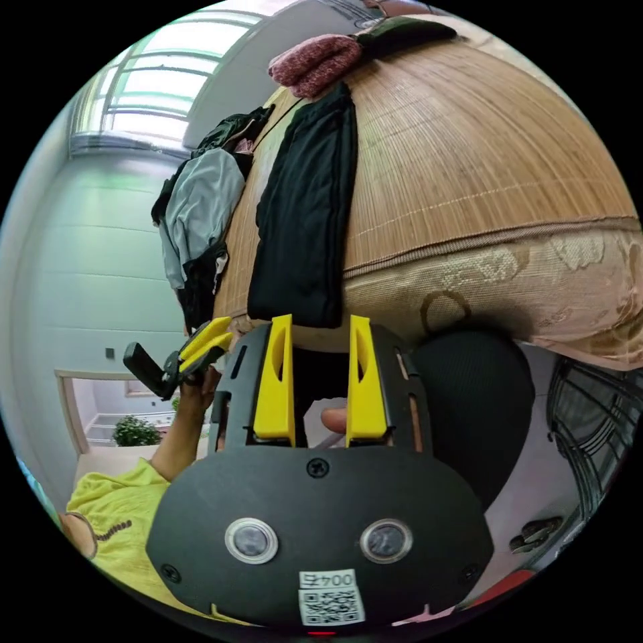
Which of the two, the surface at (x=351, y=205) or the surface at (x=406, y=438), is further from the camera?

the surface at (x=351, y=205)

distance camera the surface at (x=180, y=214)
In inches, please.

22.7 in

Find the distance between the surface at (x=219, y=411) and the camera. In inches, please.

2.5 in

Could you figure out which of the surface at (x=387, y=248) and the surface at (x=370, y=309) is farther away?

the surface at (x=370, y=309)

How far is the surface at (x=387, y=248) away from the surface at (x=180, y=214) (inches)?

35.2 in

